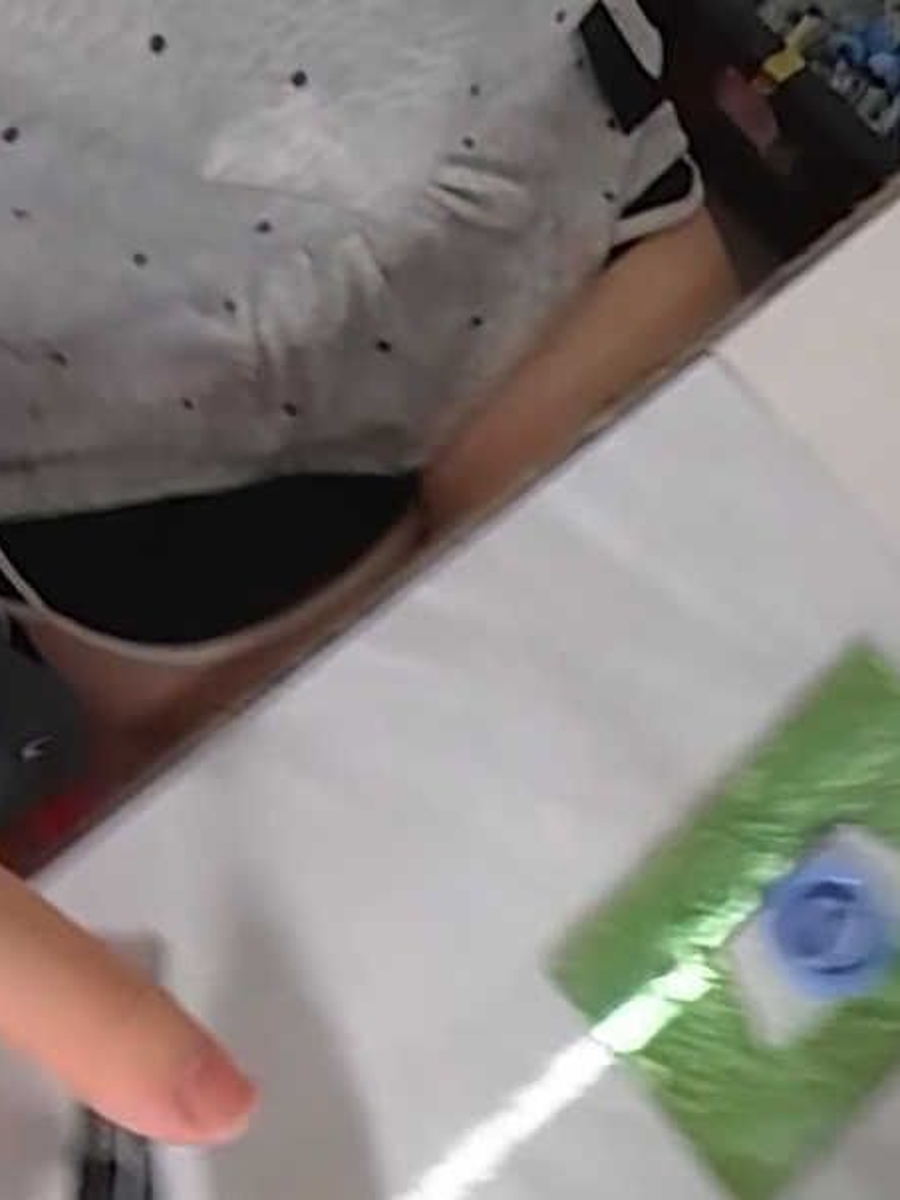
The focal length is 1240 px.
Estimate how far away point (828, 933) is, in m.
0.257
